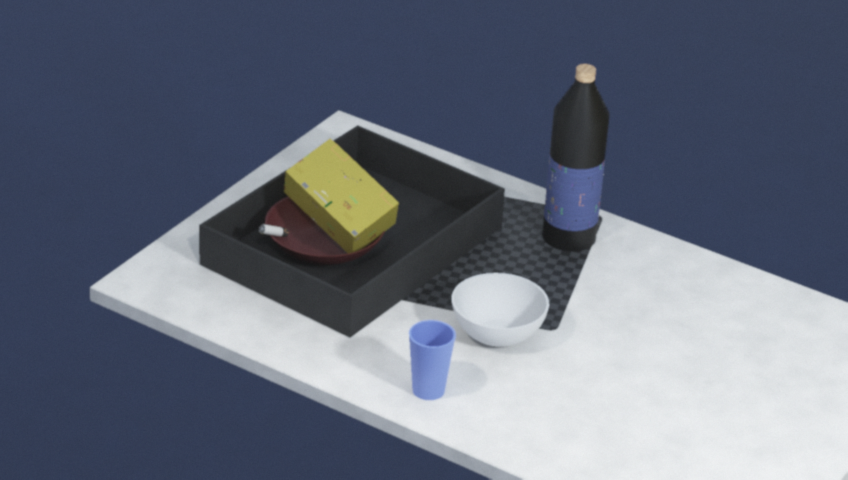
The distance separating the bowl @ (499, 308) and the battery @ (274, 230) is roughly 37 centimeters.
Looking through the camera, the bowl @ (499, 308) is about 358 centimeters away.
Along the camera's viewing axis, the battery @ (274, 230) is 364 centimeters out.
